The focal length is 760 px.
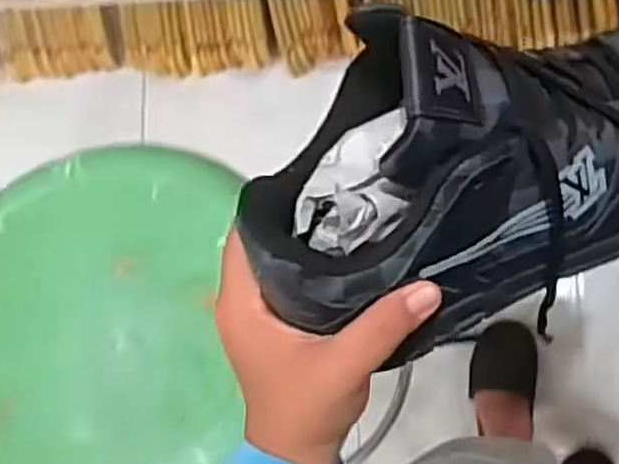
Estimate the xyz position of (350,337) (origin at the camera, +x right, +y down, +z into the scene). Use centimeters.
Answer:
(2.0, 4.8, 35.2)

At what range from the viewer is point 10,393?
26.98 inches

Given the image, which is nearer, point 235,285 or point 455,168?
point 455,168

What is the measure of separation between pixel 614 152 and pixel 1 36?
1495mm

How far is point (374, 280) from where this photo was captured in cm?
33.3

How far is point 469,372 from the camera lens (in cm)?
131.9

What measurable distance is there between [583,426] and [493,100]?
113.3 centimetres

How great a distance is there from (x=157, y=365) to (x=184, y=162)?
17.7 cm

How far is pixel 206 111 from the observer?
1.57 m

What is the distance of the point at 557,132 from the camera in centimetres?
32.4

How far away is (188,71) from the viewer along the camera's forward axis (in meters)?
1.55

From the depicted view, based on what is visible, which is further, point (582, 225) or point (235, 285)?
point (235, 285)

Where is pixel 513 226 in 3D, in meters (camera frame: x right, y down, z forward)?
(0.091, -0.002, 0.330)

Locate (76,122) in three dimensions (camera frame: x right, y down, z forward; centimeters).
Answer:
(-43.4, -21.4, 164.8)

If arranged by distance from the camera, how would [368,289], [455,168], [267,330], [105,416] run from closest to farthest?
[455,168], [368,289], [267,330], [105,416]

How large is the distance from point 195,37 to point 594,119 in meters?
1.27

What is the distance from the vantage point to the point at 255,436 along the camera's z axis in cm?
38.6

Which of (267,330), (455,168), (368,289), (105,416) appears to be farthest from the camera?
(105,416)

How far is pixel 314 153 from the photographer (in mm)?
366

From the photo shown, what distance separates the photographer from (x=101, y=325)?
0.69 m

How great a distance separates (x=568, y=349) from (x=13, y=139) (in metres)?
1.16

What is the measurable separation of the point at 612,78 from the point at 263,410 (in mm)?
233
